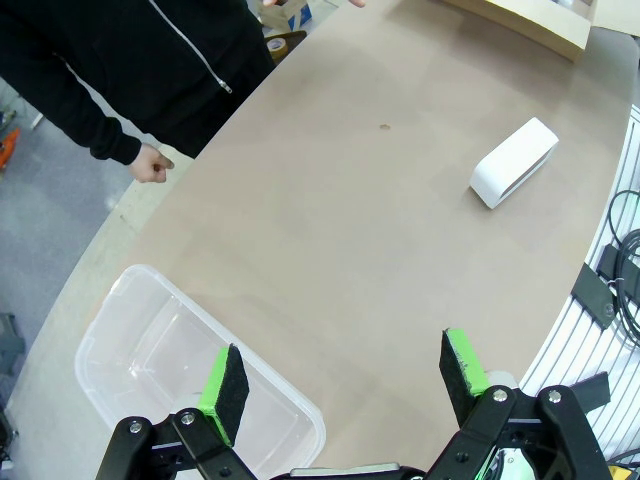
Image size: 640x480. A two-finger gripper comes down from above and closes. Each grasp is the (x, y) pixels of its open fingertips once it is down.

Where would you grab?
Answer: [[494, 142], [534, 182]]

